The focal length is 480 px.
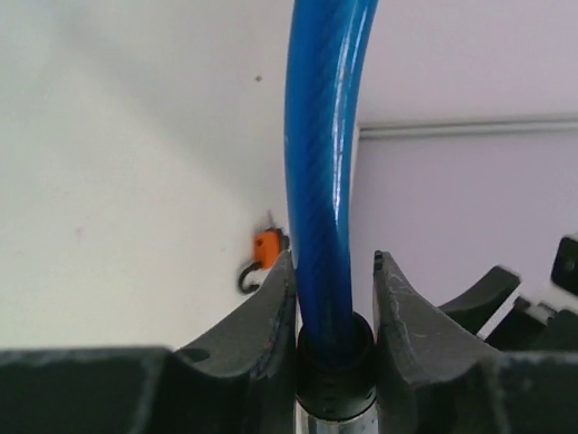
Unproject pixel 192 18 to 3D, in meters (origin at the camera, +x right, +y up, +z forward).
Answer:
(-0.090, 0.189, 0.463)

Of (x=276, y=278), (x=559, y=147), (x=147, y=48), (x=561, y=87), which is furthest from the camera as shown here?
(x=559, y=147)

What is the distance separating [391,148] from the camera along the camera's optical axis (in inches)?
39.04

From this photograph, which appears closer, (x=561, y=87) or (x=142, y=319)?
(x=142, y=319)

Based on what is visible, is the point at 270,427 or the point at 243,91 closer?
the point at 270,427

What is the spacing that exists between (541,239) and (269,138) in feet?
1.750

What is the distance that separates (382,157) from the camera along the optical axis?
99.2 cm

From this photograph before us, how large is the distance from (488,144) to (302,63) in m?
0.940

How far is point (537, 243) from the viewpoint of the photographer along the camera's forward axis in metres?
0.809

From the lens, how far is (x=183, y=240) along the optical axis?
1.496 feet

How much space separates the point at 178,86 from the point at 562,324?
36.9cm

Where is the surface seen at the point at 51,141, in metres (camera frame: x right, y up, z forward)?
(-0.153, 0.049, 0.328)

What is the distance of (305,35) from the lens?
2.70 inches

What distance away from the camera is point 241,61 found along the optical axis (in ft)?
1.793

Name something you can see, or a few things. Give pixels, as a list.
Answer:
- blue cable (324,138)

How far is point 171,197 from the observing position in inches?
17.31

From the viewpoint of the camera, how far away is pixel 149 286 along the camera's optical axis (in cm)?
41.6

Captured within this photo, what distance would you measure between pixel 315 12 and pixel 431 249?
86.0 cm
